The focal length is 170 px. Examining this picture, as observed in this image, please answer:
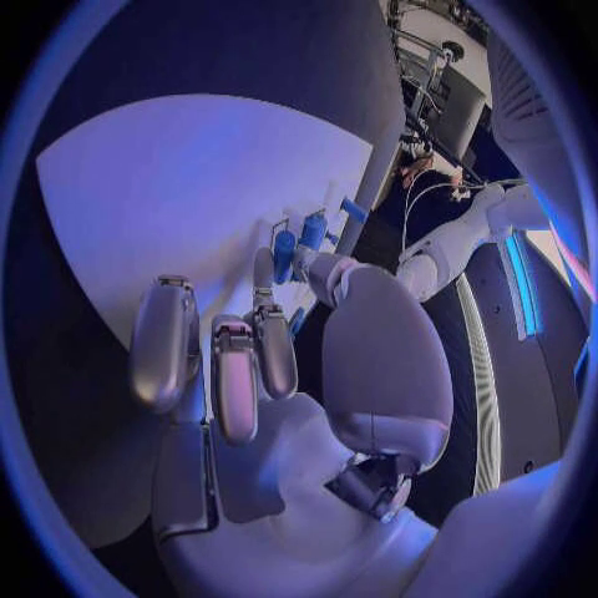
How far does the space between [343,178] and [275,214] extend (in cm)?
14.4

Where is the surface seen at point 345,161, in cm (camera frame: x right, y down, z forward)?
(7.0, -15.0, 19.5)

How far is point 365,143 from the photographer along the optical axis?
0.224 metres

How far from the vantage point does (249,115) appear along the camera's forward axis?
2.73 inches

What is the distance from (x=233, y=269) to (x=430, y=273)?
1.342ft

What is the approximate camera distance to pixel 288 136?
0.100 metres

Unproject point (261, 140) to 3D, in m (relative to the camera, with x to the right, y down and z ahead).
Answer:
(-0.021, -0.078, 0.085)

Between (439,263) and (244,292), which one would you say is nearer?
(244,292)

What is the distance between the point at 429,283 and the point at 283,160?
0.384 m

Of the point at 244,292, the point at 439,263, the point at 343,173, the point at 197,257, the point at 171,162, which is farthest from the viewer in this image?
the point at 439,263

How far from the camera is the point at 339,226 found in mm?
321

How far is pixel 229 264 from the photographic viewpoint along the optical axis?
0.120 metres

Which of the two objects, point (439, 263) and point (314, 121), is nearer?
point (314, 121)

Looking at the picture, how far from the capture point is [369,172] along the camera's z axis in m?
0.326

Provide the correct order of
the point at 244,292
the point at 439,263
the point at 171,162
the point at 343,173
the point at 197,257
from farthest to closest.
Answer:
the point at 439,263 > the point at 343,173 > the point at 244,292 > the point at 197,257 > the point at 171,162

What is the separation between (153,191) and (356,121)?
0.763 ft

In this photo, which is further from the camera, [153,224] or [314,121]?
[314,121]

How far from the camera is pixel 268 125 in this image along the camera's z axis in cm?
8.2

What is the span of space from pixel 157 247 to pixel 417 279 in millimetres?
440

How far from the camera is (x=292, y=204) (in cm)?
14.9

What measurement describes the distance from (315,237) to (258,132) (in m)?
0.090

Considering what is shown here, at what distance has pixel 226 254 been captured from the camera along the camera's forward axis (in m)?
0.112

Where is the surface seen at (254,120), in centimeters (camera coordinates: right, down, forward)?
(-2.3, -8.2, 7.4)
